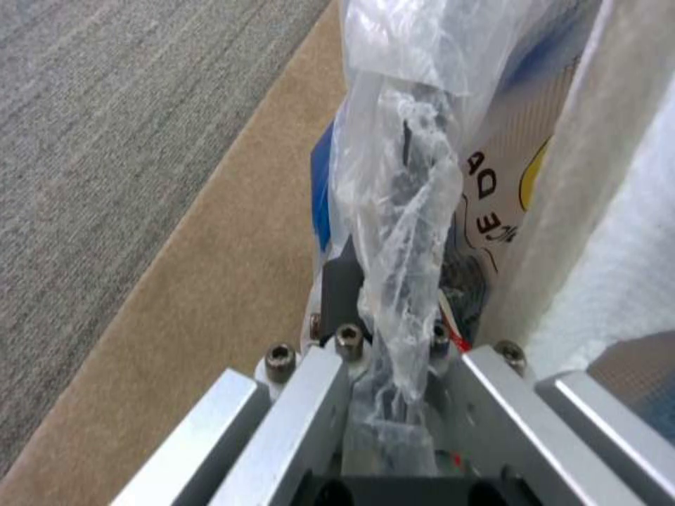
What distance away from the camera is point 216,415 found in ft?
0.245

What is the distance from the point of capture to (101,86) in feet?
1.630

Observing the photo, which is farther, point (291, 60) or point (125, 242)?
point (291, 60)

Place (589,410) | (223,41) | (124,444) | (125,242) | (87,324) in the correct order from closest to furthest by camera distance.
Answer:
(589,410) → (124,444) → (87,324) → (125,242) → (223,41)

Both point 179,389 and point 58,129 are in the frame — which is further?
point 58,129

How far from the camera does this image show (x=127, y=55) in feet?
1.737

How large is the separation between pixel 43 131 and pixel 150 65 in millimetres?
165

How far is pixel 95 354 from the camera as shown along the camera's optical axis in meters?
0.361

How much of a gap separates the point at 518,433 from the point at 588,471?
0.041 ft

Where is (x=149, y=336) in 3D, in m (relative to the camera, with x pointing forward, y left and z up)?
(0.377, 0.210, -0.067)

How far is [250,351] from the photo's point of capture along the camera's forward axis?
395 mm

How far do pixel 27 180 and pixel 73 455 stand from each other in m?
0.271

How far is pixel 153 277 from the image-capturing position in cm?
40.7

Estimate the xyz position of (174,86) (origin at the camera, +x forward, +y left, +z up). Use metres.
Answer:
(0.531, 0.256, 0.200)

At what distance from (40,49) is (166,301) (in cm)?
36.8

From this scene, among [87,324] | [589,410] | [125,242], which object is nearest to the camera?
[589,410]

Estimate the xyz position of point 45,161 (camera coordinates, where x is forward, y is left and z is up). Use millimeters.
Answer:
(433, 377, 91)

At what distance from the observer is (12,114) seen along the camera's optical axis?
1.461 ft

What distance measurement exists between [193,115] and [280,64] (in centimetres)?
17.5

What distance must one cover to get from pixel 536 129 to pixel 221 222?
0.376 metres

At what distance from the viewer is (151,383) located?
35.8 centimetres

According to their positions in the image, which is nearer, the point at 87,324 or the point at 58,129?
the point at 87,324

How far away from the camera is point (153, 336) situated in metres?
0.378
